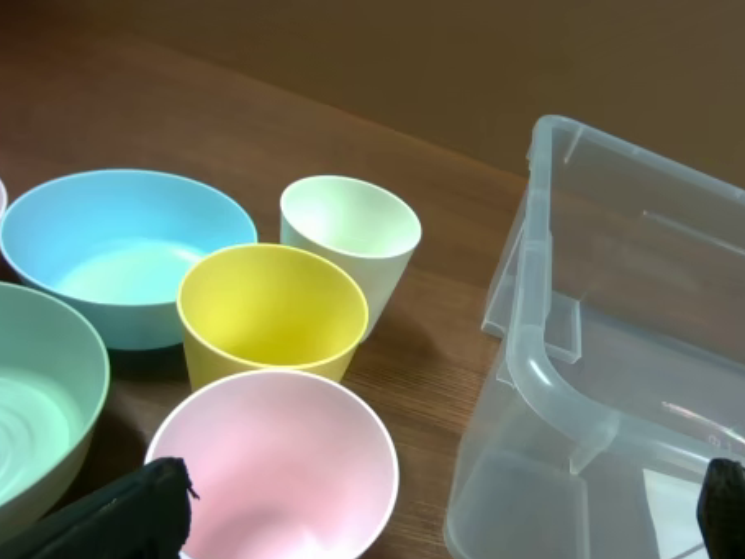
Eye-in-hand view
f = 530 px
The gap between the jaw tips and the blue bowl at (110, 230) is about 308 millimeters.
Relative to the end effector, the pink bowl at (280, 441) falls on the left.
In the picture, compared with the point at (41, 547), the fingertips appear higher.
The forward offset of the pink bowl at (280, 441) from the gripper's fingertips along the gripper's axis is 89 millimeters.
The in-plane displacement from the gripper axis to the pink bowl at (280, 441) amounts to 64 millimeters to the left and 69 millimeters down.
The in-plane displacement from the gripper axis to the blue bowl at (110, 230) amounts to 202 millimeters to the left and 31 millimeters down.
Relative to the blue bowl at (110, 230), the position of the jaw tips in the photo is lower.
